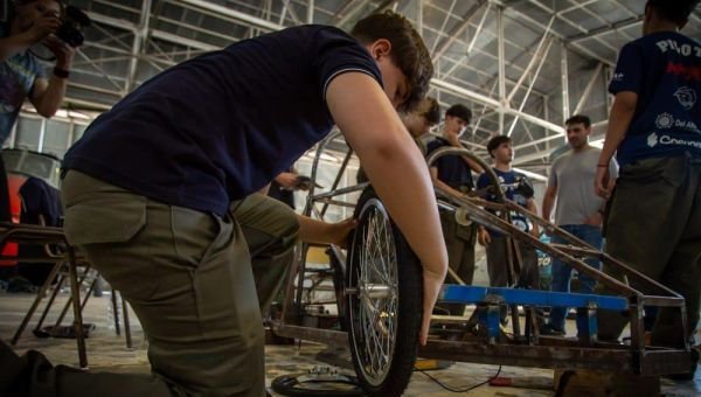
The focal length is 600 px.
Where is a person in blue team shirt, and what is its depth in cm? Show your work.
Location: (457, 186)
Opposite edges: (452, 106), (462, 314)
Span in pixels = sqrt((462 - 452)^2 + (314 - 106)^2) = 208 px
Physical span ≈ 160.1 cm
Distance from the camera = focal length * physical span / span in pixels = 600 * 160.1 / 208 = 461.8 cm
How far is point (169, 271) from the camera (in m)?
1.638
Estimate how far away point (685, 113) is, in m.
3.243
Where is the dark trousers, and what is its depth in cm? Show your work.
Location: (458, 256)
Opposite edges: (453, 213), (457, 314)
Span in pixels = sqrt((457 - 453)^2 + (314 - 213)^2) = 101 px
Physical span ≈ 75.1 cm
Distance from the camera = focal length * physical span / span in pixels = 600 * 75.1 / 101 = 446.1 cm
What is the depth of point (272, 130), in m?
1.852
